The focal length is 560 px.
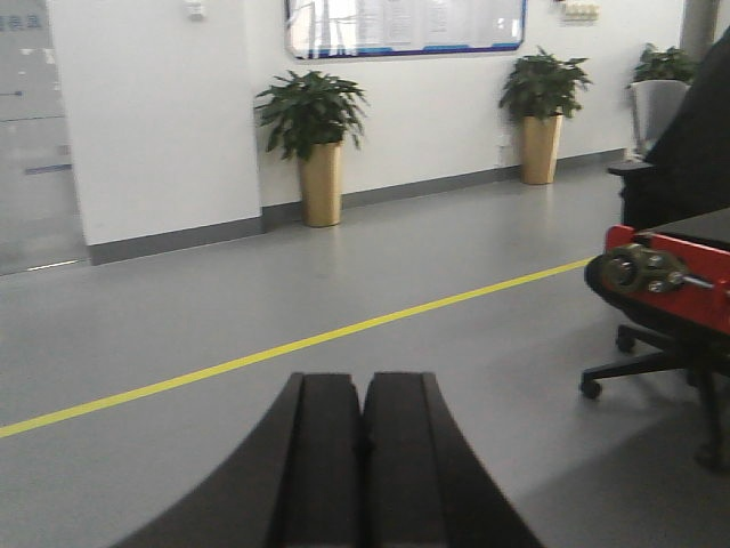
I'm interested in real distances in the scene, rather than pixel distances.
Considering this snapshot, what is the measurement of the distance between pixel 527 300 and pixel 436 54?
229.2 cm

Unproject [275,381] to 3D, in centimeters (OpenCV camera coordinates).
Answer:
(-24.7, 42.6, 184.4)

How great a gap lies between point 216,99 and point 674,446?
2.730 metres

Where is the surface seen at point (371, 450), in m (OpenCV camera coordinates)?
(0.003, 0.034, 0.097)

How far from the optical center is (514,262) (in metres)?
2.743

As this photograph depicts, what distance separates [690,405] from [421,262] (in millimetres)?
1386

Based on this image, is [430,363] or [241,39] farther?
[241,39]

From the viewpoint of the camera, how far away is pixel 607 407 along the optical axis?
5.351 ft

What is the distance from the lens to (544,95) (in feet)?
14.643

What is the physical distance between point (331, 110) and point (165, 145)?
96.6 cm

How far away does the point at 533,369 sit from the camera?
1.838 m

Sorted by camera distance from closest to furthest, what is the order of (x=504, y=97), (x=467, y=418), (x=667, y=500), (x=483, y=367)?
1. (x=667, y=500)
2. (x=467, y=418)
3. (x=483, y=367)
4. (x=504, y=97)

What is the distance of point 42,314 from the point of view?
2.441 metres

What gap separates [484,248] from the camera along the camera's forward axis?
9.659 ft

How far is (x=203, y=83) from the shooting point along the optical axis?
3.181 metres

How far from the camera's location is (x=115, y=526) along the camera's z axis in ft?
4.253

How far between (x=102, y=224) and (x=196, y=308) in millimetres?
1256

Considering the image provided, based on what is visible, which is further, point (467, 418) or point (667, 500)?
point (467, 418)

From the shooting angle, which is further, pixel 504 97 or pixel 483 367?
pixel 504 97

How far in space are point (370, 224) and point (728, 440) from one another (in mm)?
2241

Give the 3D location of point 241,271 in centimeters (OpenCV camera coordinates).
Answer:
(-54.4, 10.0, 280.0)

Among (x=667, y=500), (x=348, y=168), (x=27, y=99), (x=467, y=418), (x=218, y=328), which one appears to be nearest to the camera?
(x=667, y=500)

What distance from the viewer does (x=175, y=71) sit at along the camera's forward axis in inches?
123.75
